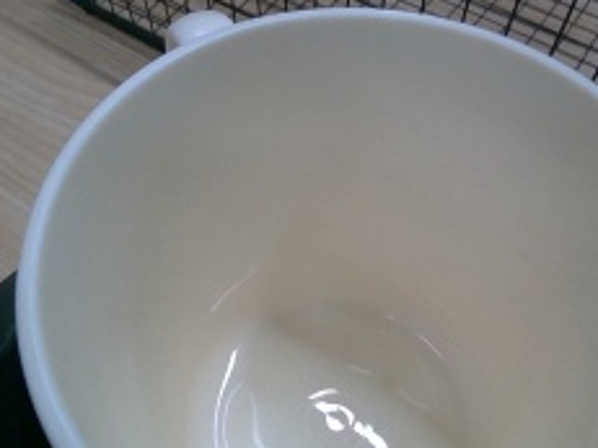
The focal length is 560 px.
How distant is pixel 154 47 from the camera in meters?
0.273

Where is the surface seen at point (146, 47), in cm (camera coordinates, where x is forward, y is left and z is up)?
(27.6, 7.5, 8.6)

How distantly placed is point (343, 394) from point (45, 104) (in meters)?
0.203

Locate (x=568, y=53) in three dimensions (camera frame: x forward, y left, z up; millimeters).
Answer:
(265, -127, 81)

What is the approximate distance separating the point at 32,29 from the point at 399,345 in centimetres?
25.8

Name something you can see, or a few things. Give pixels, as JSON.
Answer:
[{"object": "cream cup", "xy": [376, 299]}]

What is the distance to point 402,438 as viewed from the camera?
0.397 feet

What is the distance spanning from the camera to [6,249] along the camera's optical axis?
21.3 cm

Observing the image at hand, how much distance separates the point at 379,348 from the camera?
13.2cm

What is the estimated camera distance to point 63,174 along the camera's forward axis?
0.072 metres

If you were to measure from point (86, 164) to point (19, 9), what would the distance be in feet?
0.895

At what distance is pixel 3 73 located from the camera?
0.884ft

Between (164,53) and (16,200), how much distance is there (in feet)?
0.322

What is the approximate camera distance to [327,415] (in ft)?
0.410

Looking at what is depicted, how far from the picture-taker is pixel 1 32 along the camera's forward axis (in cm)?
28.8
